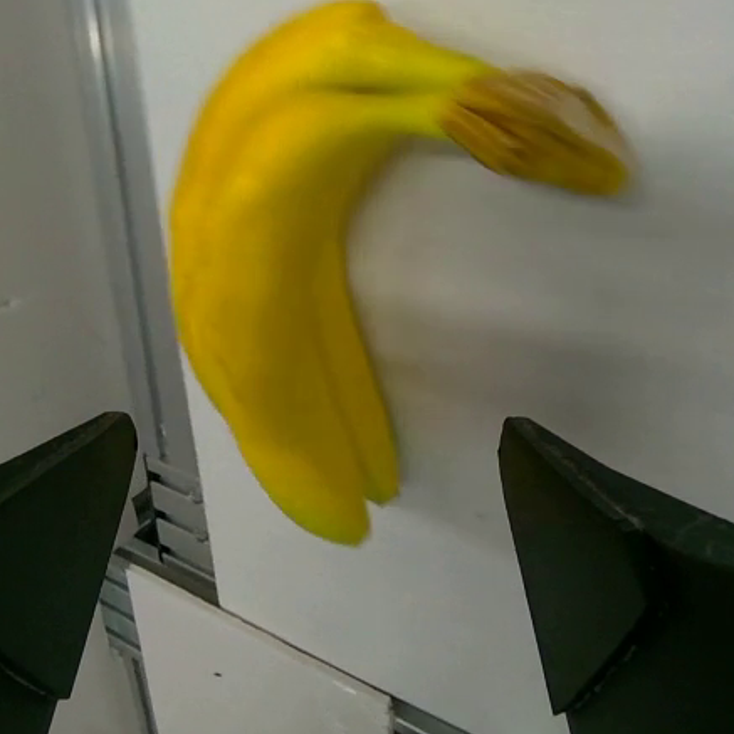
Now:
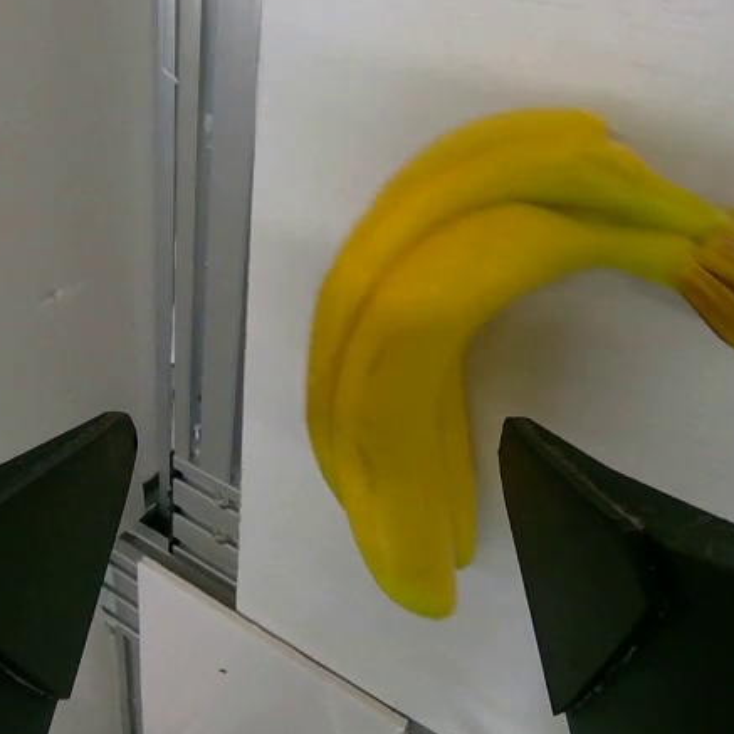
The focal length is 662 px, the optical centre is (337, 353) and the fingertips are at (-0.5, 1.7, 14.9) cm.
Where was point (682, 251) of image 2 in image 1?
[445, 97]
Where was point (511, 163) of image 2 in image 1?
[292, 59]
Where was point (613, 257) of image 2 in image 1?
[393, 122]
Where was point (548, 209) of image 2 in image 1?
[333, 93]
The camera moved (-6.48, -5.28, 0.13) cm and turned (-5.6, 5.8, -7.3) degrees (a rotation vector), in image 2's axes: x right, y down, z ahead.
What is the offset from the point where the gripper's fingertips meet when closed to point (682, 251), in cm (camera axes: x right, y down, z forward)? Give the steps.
In image 1: (445, 97)
Lens distortion: small
Corrected for the turn = (445, 97) rotated by (5.6, -5.8, 7.3) degrees = (417, 36)
Parallax in x = 417 − 682 = -265 px
Pixels from centre = 417 − 337 = 80 px
Depth = (focal length × move right − pixels from centre × move ahead) ÷ parallax = (662 × (-6.48) − 80 × 0.13) ÷ (-265) = (-4289.76 − 10.4) ÷ (-265) = -4300.16 ÷ (-265) = 16.2 cm
Right of the camera = (x − centre x) × depth ÷ focal length = (682 − 337) × 16.2 ÷ 662 = 8.4 cm
Down from the camera = (y − centre y) × depth ÷ focal length = (251 − 353) × 16.2 ÷ 662 = -2.5 cm
From the fingertips = (right, down, depth) − fingertips = (8.4, -2.5, 16.2) − (-0.5, 1.7, 14.9) = (8.9, -4.2, 1.3) cm
Between the fingers? no
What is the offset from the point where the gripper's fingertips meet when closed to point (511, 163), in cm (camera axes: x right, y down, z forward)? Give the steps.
In image 1: (292, 59)
Lens distortion: small
Corrected for the turn = (292, 59) rotated by (5.6, -5.8, 7.3) degrees = (265, -33)
Parallax in x = 265 − 511 = -246 px
Pixels from centre = 265 − 337 = -72 px
Depth = (focal length × move right − pixels from centre × move ahead) ÷ parallax = (662 × (-6.48) − (-72) × 0.13) ÷ (-246) = (-4289.76 − (-9.36)) ÷ (-246) = -4280.4 ÷ (-246) = 17.4 cm
Right of the camera = (x − centre x) × depth ÷ focal length = (511 − 337) × 17.4 ÷ 662 = 4.6 cm
Down from the camera = (y − centre y) × depth ÷ focal length = (163 − 353) × 17.4 ÷ 662 = -5.0 cm
From the fingertips = (right, down, depth) − fingertips = (4.6, -5.0, 17.4) − (-0.5, 1.7, 14.9) = (5.1, -6.7, 2.5) cm
Between the fingers? no
